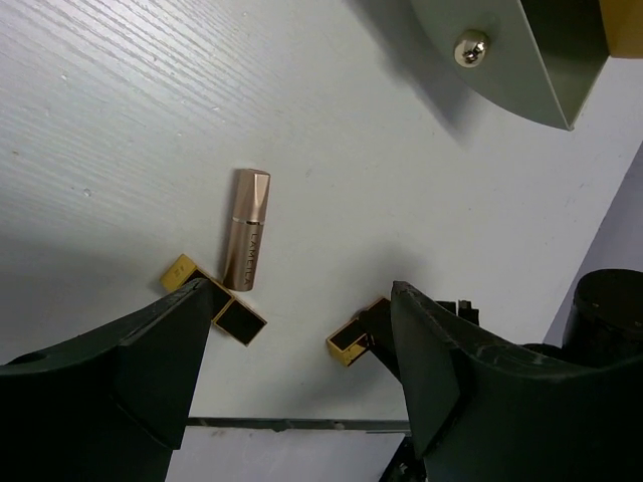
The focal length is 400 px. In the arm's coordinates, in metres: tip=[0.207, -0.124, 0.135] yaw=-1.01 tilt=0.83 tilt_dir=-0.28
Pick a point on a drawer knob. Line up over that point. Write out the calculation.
Drawer knob: pixel (472, 44)
Going straight down, the gripper lands at: (179, 215)
Error right in the picture ≈ 0.177 m
Error up in the picture ≈ 0.098 m
Picture right, in the arm's axes = (cos(yaw), sin(yaw)) = (cos(-1.01), sin(-1.01)) = (0.532, -0.847)
Picture up, in the arm's axes = (-sin(yaw), cos(yaw)) = (0.847, 0.532)
Move = error right · picture right + error up · picture up = 0.177 · (0.532, -0.847) + 0.098 · (0.847, 0.532) = (0.177, -0.098) m
New position = tip + move = (0.207, -0.124) + (0.177, -0.098) = (0.384, -0.222) m
Length of the move = √(0.177² + (-0.098)²) = 0.202 m
Lined up before moving (within 0.02 m)? 0.202 ≥ 0.02, so no
